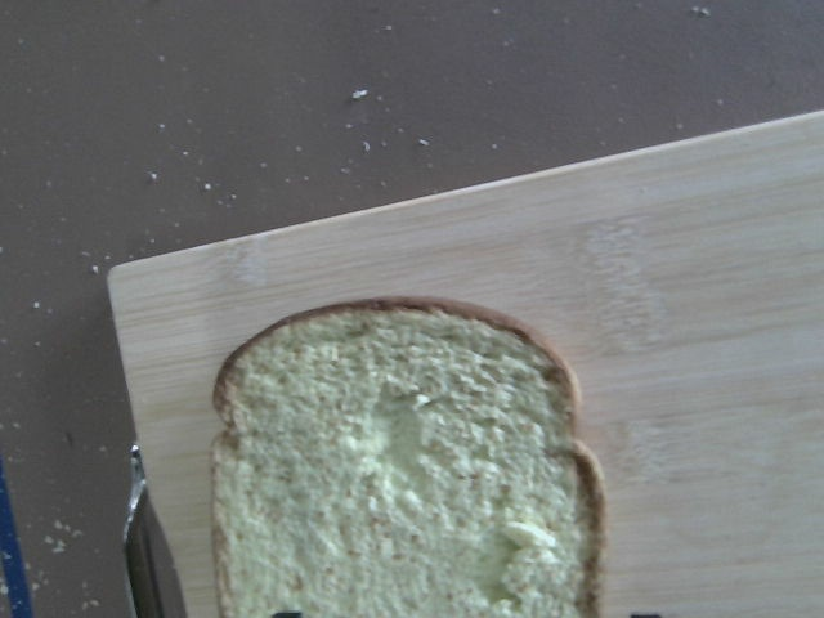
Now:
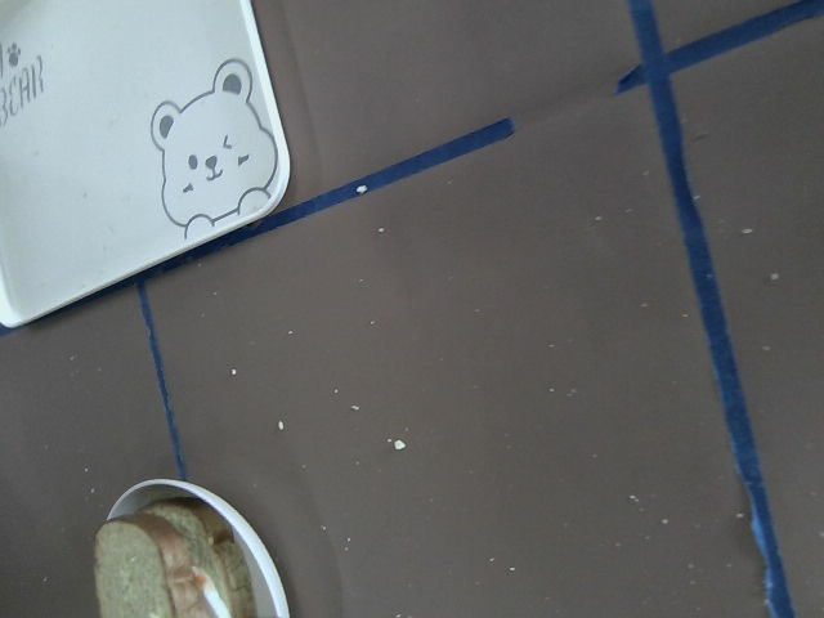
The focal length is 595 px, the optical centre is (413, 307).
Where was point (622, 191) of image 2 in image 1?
out of view
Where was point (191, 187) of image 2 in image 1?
out of view
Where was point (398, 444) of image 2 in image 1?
out of view
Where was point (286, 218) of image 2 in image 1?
out of view
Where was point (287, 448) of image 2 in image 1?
out of view
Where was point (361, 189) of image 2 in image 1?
out of view
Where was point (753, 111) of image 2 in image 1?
out of view
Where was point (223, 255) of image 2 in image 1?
out of view
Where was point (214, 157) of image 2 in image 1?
out of view
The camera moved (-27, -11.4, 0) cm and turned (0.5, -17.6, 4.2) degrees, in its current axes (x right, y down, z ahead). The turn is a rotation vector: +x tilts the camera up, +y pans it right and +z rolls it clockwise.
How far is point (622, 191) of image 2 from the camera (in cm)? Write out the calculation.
Match in image 1: out of view, so can't triangulate
Estimated depth ≈ 29.4 cm
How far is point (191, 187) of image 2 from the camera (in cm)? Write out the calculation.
Match in image 1: out of view, so can't triangulate
Estimated depth ≈ 43.4 cm
